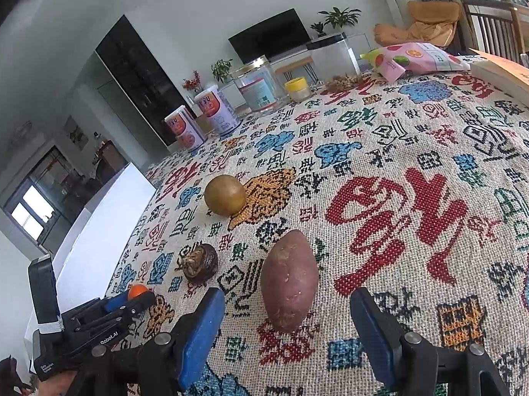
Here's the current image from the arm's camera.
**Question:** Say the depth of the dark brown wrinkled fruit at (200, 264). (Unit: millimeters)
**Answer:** The depth is 214 mm.

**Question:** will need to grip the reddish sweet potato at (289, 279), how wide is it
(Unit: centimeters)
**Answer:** Somewhere near 3.9 cm.

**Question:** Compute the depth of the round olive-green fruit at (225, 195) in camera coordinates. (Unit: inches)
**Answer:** The depth is 9.9 in.

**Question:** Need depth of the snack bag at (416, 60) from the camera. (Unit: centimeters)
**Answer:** 29.3 cm from the camera.

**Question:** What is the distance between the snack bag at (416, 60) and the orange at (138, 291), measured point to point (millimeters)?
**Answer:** Roughly 571 mm in a straight line.

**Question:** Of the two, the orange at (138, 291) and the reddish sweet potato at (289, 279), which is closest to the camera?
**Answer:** Closer: the reddish sweet potato

